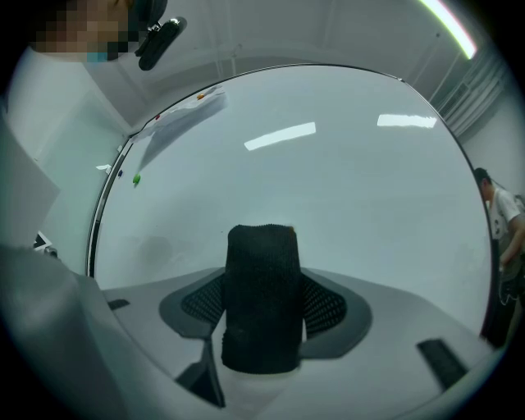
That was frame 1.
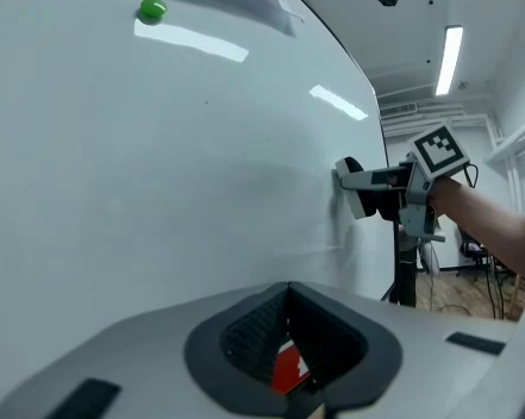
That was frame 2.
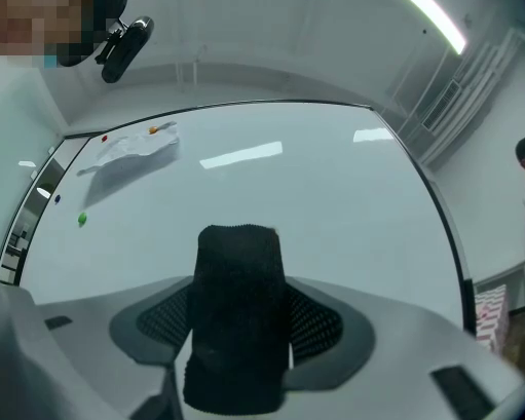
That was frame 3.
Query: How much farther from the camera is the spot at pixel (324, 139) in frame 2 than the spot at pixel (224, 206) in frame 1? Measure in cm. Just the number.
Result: 16.1
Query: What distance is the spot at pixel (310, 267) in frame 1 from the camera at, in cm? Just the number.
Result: 9.5
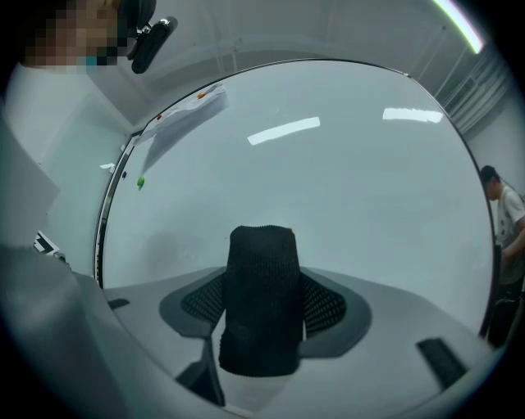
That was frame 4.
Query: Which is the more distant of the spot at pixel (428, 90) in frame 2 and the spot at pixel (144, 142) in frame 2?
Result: spot at pixel (428, 90) in frame 2
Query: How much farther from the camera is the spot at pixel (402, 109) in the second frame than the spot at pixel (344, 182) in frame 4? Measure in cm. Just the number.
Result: 253.3
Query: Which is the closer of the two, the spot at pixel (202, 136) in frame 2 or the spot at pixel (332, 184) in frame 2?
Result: spot at pixel (202, 136) in frame 2
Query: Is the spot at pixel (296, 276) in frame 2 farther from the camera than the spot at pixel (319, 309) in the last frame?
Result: Yes
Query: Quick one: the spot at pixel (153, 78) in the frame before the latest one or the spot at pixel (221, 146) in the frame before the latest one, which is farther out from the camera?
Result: spot at pixel (153, 78) in the frame before the latest one
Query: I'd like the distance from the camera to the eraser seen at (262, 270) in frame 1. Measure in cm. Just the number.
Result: 8.7
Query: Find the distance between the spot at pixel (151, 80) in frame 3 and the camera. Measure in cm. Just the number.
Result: 127.2
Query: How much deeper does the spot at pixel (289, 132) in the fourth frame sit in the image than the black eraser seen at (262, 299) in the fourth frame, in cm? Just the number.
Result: 8.0
